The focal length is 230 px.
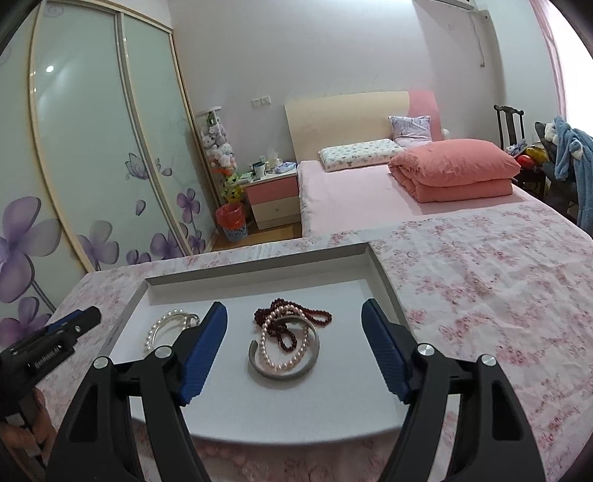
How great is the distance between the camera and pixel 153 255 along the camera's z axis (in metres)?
1.265

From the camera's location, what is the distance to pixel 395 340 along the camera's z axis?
0.078 m

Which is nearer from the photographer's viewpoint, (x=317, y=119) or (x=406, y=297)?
(x=406, y=297)

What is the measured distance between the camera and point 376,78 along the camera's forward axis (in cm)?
170.8

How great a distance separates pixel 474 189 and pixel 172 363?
1310 mm

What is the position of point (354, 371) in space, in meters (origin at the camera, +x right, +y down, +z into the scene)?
(0.048, 0.108, 0.170)

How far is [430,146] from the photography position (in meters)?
1.072

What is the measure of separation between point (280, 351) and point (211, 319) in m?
0.130

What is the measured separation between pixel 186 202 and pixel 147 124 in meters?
0.717

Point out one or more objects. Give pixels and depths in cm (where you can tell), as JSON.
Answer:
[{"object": "folded coral quilt", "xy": [455, 169], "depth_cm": 89.4}, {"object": "pinkish pearl strand", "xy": [274, 354]}, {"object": "dark red bead strand", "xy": [263, 316]}, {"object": "pink floral cloth", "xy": [486, 285], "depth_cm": 19.9}, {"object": "tray", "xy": [257, 264], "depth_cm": 28.7}, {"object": "pink nightstand", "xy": [273, 196], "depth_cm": 194.9}]

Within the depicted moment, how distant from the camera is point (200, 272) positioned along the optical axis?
0.967 feet

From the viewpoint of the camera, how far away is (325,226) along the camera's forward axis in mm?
1045

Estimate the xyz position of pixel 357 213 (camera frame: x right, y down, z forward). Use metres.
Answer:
(0.287, -0.132, 1.081)

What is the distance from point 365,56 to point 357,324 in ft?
7.650

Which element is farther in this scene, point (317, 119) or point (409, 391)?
point (317, 119)

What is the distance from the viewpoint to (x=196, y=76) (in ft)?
5.524

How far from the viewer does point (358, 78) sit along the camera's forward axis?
1.720m

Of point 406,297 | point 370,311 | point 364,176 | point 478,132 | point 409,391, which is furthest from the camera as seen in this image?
point 478,132
